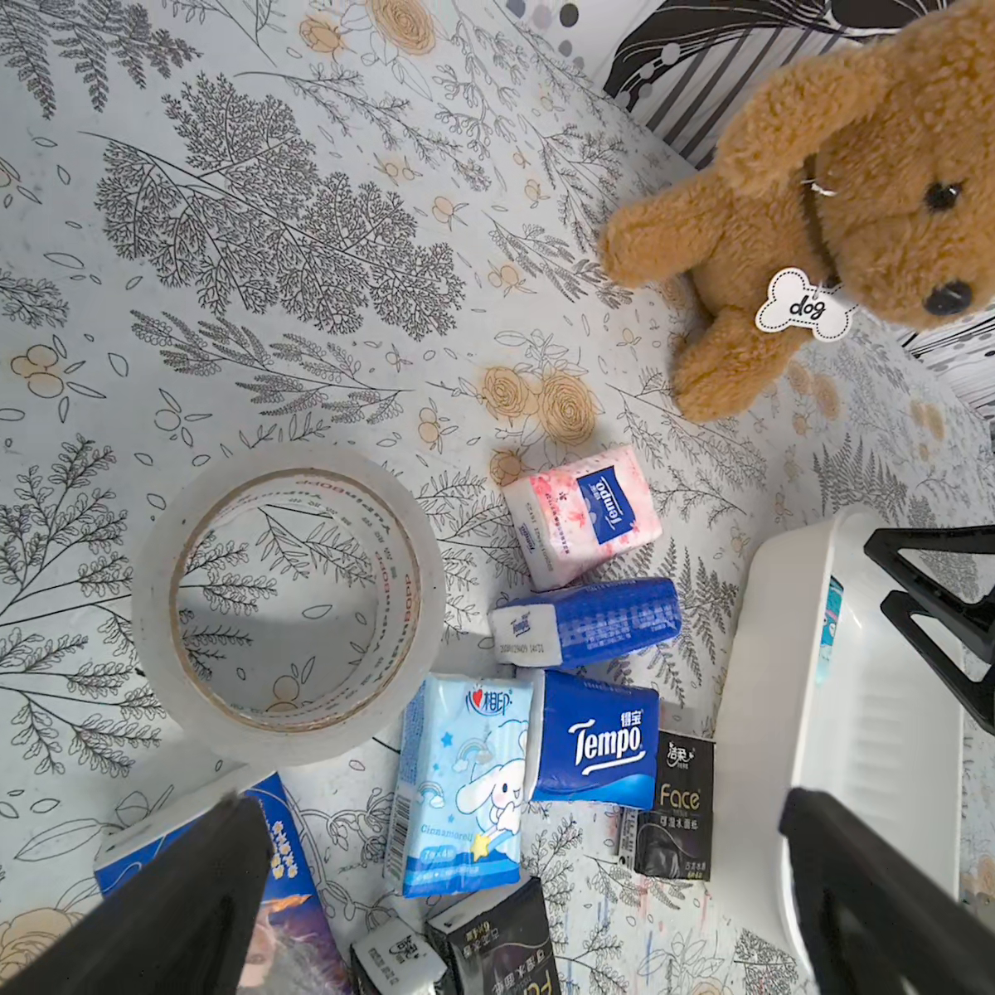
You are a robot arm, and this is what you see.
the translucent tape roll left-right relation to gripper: left
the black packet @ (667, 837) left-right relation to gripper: right
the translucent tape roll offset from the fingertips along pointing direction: 128 millimeters
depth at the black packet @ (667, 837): 271 millimeters
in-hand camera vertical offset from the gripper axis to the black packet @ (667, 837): down: 170 millimeters
